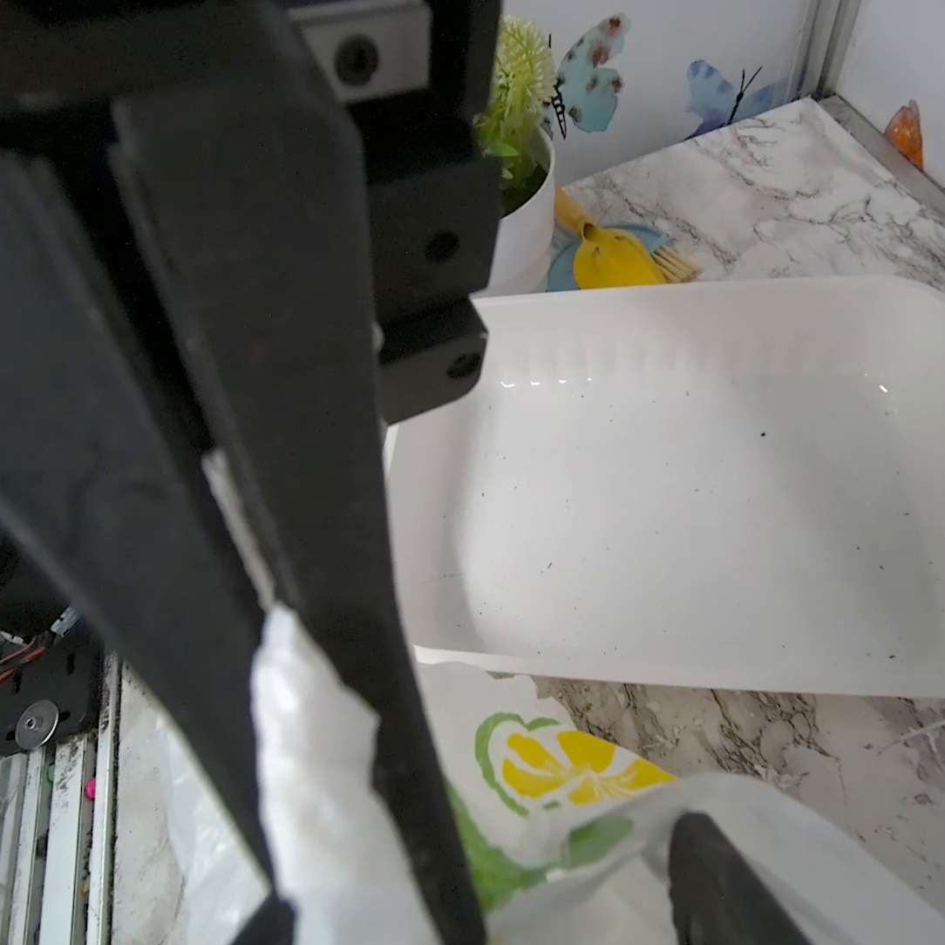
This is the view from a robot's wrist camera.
Would swinging the camera right bring the twisted white handle at pixel <328, 816> closer to the middle of the image?

no

With the camera turning rightward, would whatever is at the centre of the current view leave the shot later or earlier than the empty white tray at pixel <744, 506>?

earlier

Would you be wrong to say the twisted white handle at pixel <328, 816> is in neither the centre nor the left of the picture?

yes

If a printed copy of the photo were rotated by 180 degrees twice, where would the empty white tray at pixel <744, 506> be, left or right?

right

